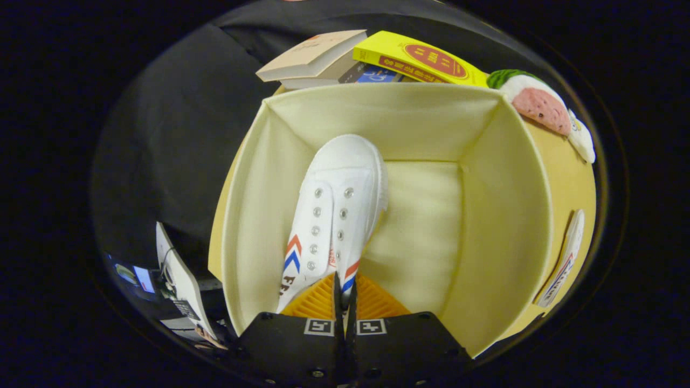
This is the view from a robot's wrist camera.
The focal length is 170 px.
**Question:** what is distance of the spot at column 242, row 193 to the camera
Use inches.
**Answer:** 4.1 inches.

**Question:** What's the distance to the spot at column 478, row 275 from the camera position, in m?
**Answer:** 0.118 meters.

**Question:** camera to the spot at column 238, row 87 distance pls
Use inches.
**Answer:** 17.1 inches.

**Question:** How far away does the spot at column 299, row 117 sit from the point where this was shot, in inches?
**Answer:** 5.2 inches.

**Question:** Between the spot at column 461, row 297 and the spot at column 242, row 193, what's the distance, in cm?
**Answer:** 24.7 centimeters.

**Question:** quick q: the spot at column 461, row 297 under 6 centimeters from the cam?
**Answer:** No.

